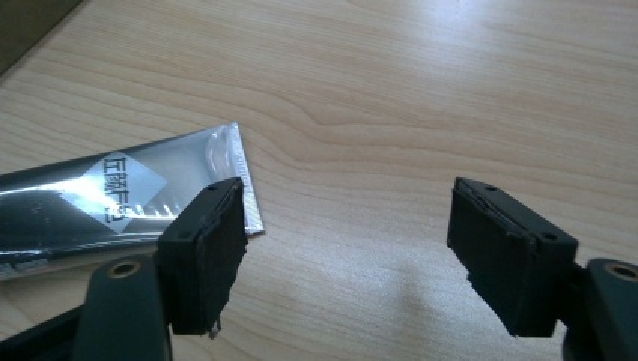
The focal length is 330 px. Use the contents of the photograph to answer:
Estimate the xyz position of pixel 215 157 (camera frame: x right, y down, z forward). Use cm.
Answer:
(-4.9, -1.1, 15.5)

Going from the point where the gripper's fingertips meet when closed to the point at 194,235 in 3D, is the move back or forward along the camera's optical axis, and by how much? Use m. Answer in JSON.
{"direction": "back", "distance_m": 0.045}

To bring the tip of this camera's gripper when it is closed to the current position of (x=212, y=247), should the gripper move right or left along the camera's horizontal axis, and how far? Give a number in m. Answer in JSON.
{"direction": "left", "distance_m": 0.032}

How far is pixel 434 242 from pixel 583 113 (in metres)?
0.111

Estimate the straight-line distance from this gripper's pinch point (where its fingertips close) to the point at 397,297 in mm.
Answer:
50

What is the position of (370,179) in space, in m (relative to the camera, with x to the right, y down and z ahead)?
(0.025, 0.000, 0.157)

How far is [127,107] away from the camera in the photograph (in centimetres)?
18.8

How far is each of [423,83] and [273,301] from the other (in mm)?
140

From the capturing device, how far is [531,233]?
0.068m

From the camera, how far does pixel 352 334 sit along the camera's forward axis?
0.410 ft

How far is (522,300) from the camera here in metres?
0.068

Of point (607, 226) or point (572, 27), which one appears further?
point (572, 27)

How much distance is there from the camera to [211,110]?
183mm

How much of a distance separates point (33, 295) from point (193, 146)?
0.091 metres

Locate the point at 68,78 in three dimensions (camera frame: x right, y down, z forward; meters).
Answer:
(-0.156, -0.063, 0.203)

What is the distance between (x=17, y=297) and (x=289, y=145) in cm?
13.5

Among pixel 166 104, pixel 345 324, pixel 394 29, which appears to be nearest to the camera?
pixel 345 324

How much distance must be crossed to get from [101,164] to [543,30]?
0.832ft

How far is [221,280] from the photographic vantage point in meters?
0.078

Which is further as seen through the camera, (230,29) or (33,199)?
(230,29)

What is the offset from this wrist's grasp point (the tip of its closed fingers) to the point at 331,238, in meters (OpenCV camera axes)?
(-0.003, 0.019, 0.031)

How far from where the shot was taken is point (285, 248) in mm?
142

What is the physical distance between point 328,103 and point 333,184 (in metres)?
0.051

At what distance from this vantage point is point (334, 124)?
0.174m

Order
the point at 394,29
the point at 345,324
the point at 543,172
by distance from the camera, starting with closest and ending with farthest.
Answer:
the point at 345,324 → the point at 543,172 → the point at 394,29

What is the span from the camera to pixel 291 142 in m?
0.170
